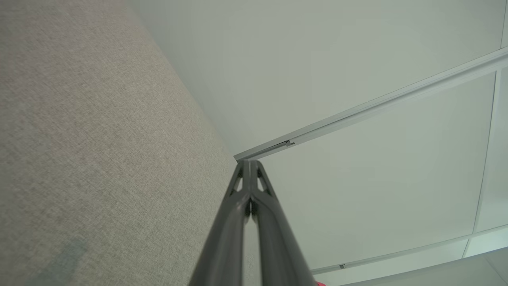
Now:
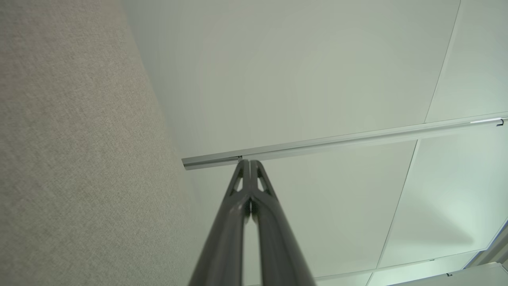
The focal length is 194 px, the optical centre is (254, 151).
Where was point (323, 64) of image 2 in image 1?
[353, 19]
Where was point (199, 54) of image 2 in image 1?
[225, 54]
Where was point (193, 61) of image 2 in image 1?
[222, 62]
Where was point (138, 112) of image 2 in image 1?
[185, 120]
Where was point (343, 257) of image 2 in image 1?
[428, 227]
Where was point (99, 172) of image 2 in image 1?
[167, 175]
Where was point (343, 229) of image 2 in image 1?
[421, 196]
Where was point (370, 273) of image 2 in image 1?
[466, 239]
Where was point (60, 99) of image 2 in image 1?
[125, 123]
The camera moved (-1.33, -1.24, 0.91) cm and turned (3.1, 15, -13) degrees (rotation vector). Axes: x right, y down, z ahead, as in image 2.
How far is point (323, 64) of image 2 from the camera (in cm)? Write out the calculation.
Same point in image 1: (353, 19)
Lens distortion: small
Corrected for the turn = (353, 19) rotated by (-3.1, -15, 13) degrees = (315, 63)
Shift in x = 315 - 323 = -8 px, too small to triangulate
Estimated depth ~ 65.2 cm
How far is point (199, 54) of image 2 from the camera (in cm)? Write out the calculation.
Same point in image 1: (225, 54)
Lens distortion: small
Corrected for the turn = (225, 54) rotated by (-3.1, -15, 13) degrees = (195, 51)
Shift in x = 195 - 199 = -4 px, too small to triangulate
Estimated depth ~ 60.6 cm
